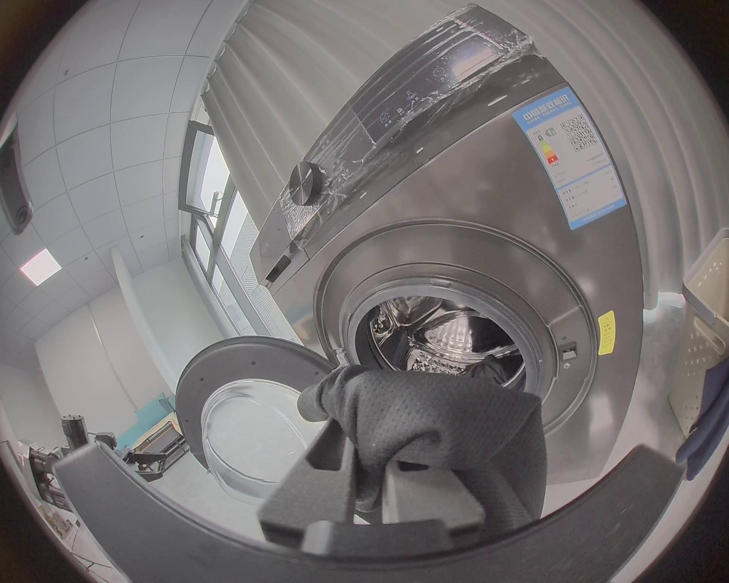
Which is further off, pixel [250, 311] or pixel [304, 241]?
Pixel [250, 311] is deeper.
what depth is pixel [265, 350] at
About 35.2 cm.
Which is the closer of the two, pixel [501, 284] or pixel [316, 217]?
Pixel [501, 284] is nearer.
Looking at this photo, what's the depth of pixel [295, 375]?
Looks like 36.4 cm.
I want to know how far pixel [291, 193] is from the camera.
It's about 25.0 cm away.
